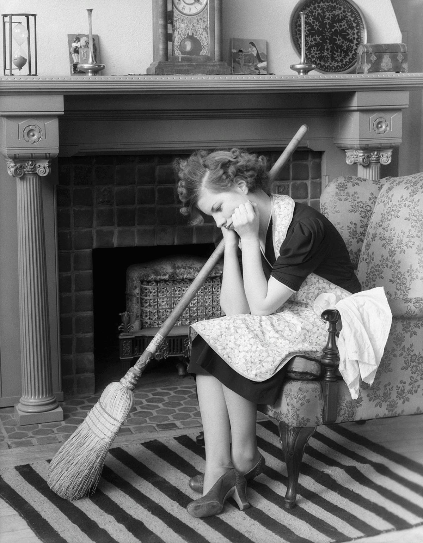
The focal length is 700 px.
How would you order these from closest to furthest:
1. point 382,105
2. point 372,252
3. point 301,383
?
point 301,383 < point 372,252 < point 382,105

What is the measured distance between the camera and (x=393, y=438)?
7.48 feet

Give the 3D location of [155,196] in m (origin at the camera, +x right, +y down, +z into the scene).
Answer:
(-0.23, -0.31, 2.92)

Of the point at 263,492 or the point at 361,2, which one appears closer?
the point at 263,492

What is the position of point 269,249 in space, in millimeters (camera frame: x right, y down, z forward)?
(167, -62, 2025)

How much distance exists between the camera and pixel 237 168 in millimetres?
1946

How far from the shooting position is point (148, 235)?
294cm

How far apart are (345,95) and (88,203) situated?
3.67 feet

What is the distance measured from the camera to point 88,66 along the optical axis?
2.51m

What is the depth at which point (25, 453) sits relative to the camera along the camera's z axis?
2.38 meters

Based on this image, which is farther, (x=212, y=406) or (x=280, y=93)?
(x=280, y=93)

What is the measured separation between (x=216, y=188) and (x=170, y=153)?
0.98m

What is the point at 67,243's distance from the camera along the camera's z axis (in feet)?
9.36

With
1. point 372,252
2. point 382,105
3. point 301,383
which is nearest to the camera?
point 301,383

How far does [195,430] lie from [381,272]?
2.91ft

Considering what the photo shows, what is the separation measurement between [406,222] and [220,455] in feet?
3.09

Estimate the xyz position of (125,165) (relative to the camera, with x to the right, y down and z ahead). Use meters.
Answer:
(-0.35, -0.43, 2.86)

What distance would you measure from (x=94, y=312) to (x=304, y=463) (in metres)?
1.46

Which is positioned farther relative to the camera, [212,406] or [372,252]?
[372,252]

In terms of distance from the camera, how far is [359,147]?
2812mm

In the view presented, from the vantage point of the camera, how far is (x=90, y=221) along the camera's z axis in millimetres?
2865

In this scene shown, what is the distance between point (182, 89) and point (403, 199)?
89cm

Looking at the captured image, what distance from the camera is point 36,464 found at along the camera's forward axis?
229cm
